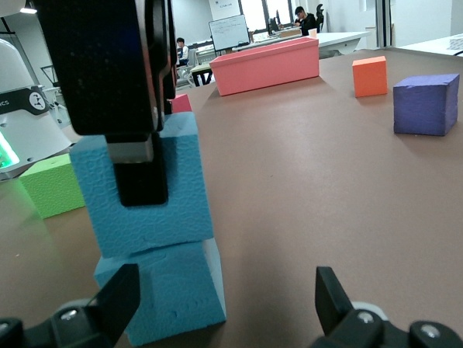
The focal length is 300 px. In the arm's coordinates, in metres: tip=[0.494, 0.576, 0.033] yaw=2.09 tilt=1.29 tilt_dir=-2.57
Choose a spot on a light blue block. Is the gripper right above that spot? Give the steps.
Light blue block: pixel (180, 276)
Where the gripper would land: (230, 272)
Offset right in the picture: about -0.028 m
Offset up in the picture: about 0.002 m
Picture right, in the arm's axes = (cos(yaw), sin(yaw)) = (cos(2.09), sin(2.09)) = (-0.496, 0.868)
Picture up, in the arm's axes = (-sin(yaw), cos(yaw)) = (-0.868, -0.496)
Move = offset right * picture right + offset up * picture up = -0.028 * (-0.496, 0.868) + 0.002 * (-0.868, -0.496) = (0.012, -0.025) m
New position = tip + move = (0.494, 0.576) + (0.012, -0.025) = (0.506, 0.551) m
Length of the move = sqrt(0.012^2 + (-0.025)^2) = 0.028 m
Lined up (within 0.02 m)? 0.028 >= 0.02, so no
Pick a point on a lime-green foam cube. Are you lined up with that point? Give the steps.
Lime-green foam cube: pixel (50, 182)
Where the gripper would land: (230, 272)
Offset right in the picture: about -0.232 m
Offset up in the picture: about 0.201 m
Picture right, in the arm's axes = (cos(yaw), sin(yaw)) = (cos(2.09), sin(2.09)) = (-0.496, 0.868)
Picture up, in the arm's axes = (-sin(yaw), cos(yaw)) = (-0.868, -0.496)
Move = offset right * picture right + offset up * picture up = -0.232 * (-0.496, 0.868) + 0.201 * (-0.868, -0.496) = (-0.059, -0.301) m
New position = tip + move = (0.494, 0.576) + (-0.059, -0.301) = (0.435, 0.275) m
Length of the move = sqrt((-0.059)^2 + (-0.301)^2) = 0.307 m
Lined up (within 0.02 m)? 0.307 >= 0.02, so no
